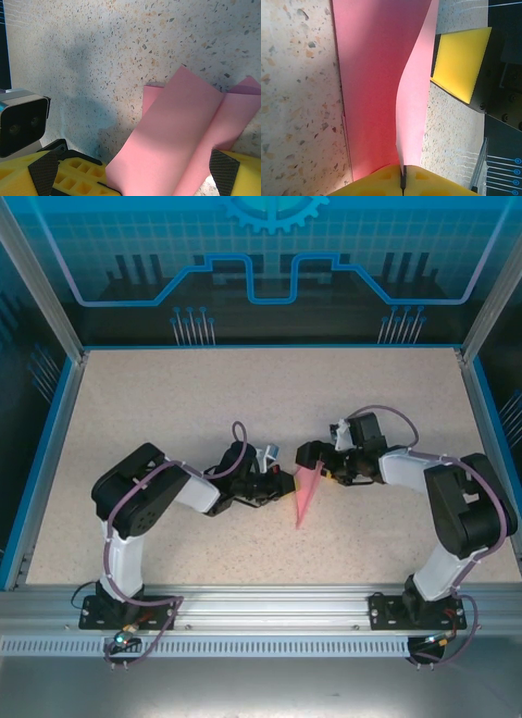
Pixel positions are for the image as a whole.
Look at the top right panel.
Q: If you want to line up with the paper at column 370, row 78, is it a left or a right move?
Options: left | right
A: left
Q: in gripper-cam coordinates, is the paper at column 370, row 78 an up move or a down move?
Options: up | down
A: up
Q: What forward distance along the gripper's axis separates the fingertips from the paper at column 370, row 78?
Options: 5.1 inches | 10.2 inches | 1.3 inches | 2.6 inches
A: 1.3 inches
